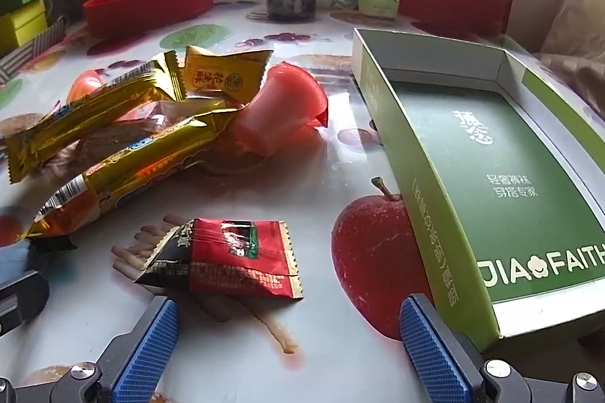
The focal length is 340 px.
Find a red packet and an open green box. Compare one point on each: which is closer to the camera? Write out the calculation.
Red packet: at (233, 259), depth ≈ 12.3 cm
Open green box: at (509, 176), depth ≈ 16.8 cm
Comparison: 12.3 < 16.8
Answer: red packet
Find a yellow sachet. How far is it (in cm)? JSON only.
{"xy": [222, 71], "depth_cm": 19.8}
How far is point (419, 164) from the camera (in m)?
0.132
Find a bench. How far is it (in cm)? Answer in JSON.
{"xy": [321, 187], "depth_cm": 16.9}
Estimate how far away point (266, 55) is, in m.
0.190
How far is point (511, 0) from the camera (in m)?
0.397
